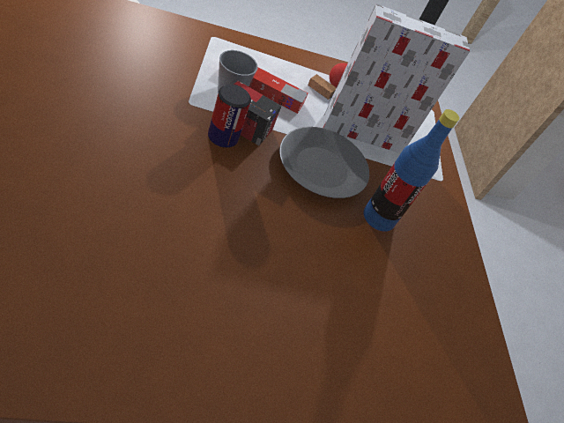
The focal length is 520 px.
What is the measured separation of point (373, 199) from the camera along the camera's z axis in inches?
42.59

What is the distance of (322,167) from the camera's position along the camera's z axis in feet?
3.816

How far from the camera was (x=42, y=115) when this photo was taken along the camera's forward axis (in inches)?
40.59

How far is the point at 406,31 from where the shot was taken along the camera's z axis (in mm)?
1035

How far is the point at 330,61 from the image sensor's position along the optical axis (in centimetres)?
144.1

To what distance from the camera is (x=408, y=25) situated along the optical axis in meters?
1.040

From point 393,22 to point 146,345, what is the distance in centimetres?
75.0

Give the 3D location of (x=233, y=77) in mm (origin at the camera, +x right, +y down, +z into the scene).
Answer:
(-106, -293, 1150)

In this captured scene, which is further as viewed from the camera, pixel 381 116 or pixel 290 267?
pixel 381 116

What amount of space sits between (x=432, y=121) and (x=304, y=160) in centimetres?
45.8

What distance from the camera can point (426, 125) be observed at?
1.389 meters

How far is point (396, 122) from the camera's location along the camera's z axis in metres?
1.212

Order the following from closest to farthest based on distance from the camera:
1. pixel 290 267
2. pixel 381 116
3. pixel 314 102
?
pixel 290 267
pixel 381 116
pixel 314 102

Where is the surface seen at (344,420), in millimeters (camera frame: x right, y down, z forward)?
(99, 332, 828)

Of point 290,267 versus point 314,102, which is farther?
point 314,102

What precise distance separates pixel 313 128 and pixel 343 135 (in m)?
0.092

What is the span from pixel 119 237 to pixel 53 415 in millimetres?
302

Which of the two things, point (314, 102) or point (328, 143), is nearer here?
point (328, 143)

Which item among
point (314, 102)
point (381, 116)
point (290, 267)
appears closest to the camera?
point (290, 267)

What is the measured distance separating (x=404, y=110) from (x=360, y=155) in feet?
0.468

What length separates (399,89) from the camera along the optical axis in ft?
3.743

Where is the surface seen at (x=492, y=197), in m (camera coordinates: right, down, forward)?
(1.132, -0.074, 2.763)

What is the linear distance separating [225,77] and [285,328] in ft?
1.887
